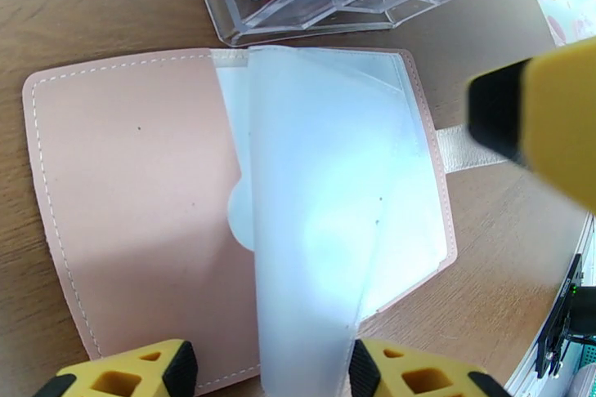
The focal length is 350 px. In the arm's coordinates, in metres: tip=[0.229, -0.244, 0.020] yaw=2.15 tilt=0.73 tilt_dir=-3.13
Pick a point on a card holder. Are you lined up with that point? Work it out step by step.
Card holder: pixel (127, 192)
Where the gripper would land if it went straight down: (280, 346)
Error right in the image ≈ -0.042 m
Error up in the image ≈ 0.044 m
Image right, in the arm's axes = (cos(yaw), sin(yaw)) = (cos(2.15), sin(2.15)) = (-0.547, 0.837)
Image up, in the arm's axes = (-sin(yaw), cos(yaw)) = (-0.837, -0.547)
Move = error right * image right + error up * image up = -0.042 * (-0.547, 0.837) + 0.044 * (-0.837, -0.547) = (-0.014, -0.059) m
Target = tip + move = (0.229, -0.244) + (-0.014, -0.059) = (0.215, -0.303) m
Distance to move = sqrt((-0.014)^2 + (-0.059)^2) = 0.061 m
Lined up (within 0.02 m)? 0.061 >= 0.02, so no
